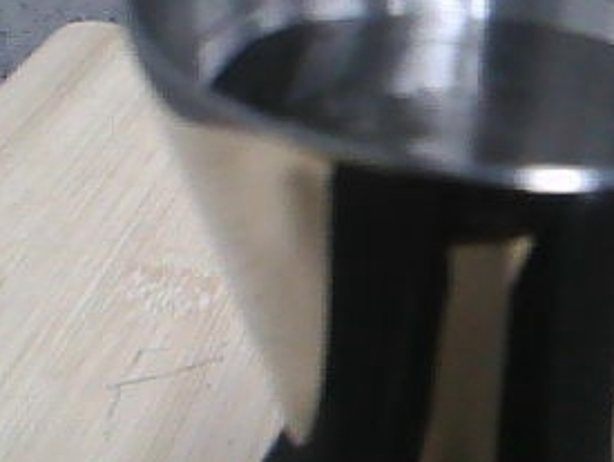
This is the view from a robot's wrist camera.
* **closer to camera (the spot at (74, 237) vs the spot at (577, 409)):** the spot at (577, 409)
* **farther from camera (the spot at (155, 447) vs the spot at (434, 112)):** the spot at (155, 447)
* **the spot at (396, 376)/the spot at (150, 139) closer to camera:** the spot at (396, 376)
